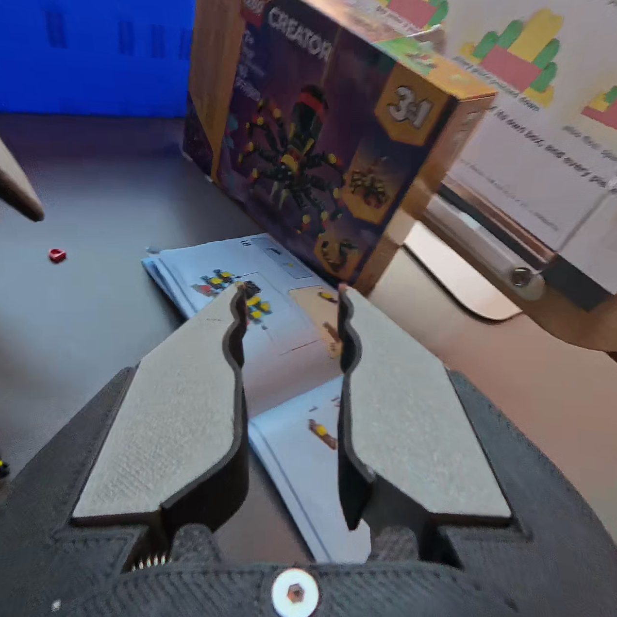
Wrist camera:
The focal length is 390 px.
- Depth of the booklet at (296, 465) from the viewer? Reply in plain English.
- 18.8 cm from the camera.
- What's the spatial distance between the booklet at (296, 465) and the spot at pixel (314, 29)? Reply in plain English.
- Around 22.7 cm, point to point.
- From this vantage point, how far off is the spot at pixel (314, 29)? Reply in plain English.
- About 21.5 cm from the camera.
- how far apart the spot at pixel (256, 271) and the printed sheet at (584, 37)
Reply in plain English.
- Best guess: 23.4 cm.
